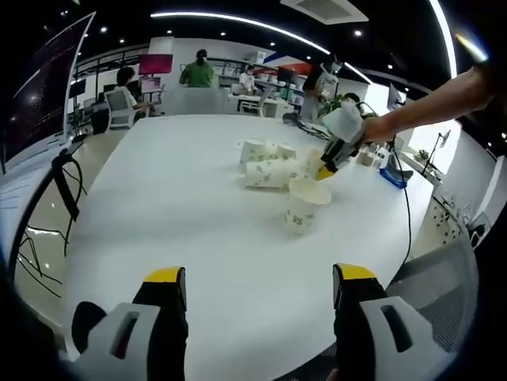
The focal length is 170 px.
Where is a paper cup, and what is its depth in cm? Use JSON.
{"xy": [309, 194], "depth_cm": 26.3}
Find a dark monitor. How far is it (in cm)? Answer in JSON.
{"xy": [161, 67], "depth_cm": 178.1}
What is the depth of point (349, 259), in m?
0.260
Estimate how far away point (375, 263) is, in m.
0.252
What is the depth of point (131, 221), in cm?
23.9
